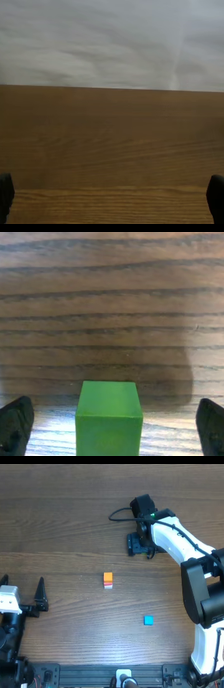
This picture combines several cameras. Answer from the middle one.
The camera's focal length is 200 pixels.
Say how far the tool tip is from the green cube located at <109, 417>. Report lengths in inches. 0.8
